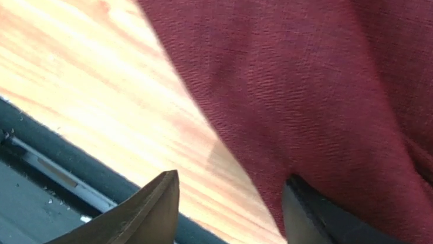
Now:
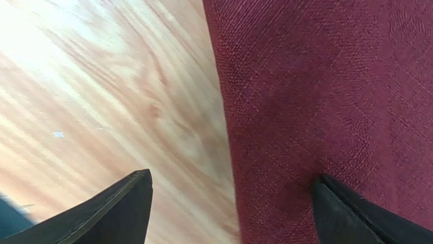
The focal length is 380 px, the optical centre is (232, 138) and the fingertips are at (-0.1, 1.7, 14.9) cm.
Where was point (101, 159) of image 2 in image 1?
[87, 70]
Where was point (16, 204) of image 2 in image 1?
[52, 130]
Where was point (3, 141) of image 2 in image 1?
[23, 76]
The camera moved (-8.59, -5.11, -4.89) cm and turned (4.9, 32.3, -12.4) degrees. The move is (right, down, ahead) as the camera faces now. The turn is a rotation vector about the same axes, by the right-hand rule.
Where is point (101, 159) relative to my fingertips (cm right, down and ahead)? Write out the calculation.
In image 1: (87, 70)
Lens distortion: small
Corrected for the turn = (87, 70) rotated by (-4.9, -32.3, 12.4) degrees = (-234, 2)
Shift in x = -234 - 101 = -335 px
Pixels from centre = -234 - 232 = -466 px
Depth = (focal length · move right - pixels from centre · move ahead) / shift = (380 · (-8.59) - (-466) · (-4.89)) / (-335) = (-3264.2 - 2278.74) / (-335) = -5542.94 / (-335) = 16.5 cm
Right of the camera = (x - centre x) · depth / focal length = (101 - 232) · 16.5 / 380 = -5.7 cm
Down from the camera = (y - centre y) · depth / focal length = (159 - 138) · 16.5 / 380 = 0.9 cm
From the fingertips = (right, down, depth) - fingertips = (-5.7, 0.9, 16.5) - (-0.1, 1.7, 14.9) = (-5.6, -0.8, 1.6) cm
Is that point where the fingertips would close? no
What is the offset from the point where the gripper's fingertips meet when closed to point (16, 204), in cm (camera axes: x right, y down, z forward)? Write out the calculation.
In image 1: (52, 130)
Lens distortion: small
Corrected for the turn = (52, 130) rotated by (-4.9, -32.3, 12.4) degrees = (-355, 70)
Shift in x = -355 - 16 = -371 px
Pixels from centre = -355 - 232 = -587 px
Depth = (focal length · move right - pixels from centre · move ahead) / shift = (380 · (-8.59) - (-587) · (-4.89)) / (-371) = (-3264.2 - 2870.43) / (-371) = -6134.63 / (-371) = 16.5 cm
Right of the camera = (x - centre x) · depth / focal length = (16 - 232) · 16.5 / 380 = -9.4 cm
Down from the camera = (y - centre y) · depth / focal length = (204 - 138) · 16.5 / 380 = 2.9 cm
From the fingertips = (right, down, depth) - fingertips = (-9.4, 2.9, 16.5) - (-0.1, 1.7, 14.9) = (-9.3, 1.2, 1.6) cm
Is that point where the fingertips would close? no
